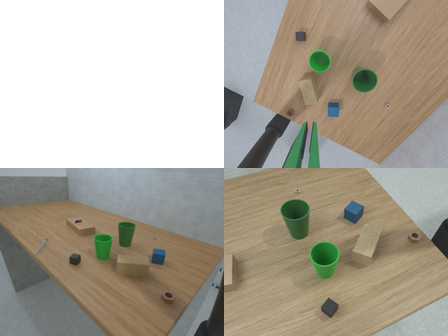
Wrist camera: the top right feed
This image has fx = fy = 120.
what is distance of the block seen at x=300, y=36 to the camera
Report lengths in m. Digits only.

0.411

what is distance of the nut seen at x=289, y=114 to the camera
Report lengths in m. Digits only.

0.537

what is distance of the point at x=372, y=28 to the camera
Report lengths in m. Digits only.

0.434

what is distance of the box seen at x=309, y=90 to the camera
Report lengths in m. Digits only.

0.456

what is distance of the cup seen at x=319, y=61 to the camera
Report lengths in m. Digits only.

0.465

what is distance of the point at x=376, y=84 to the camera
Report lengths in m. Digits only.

0.396

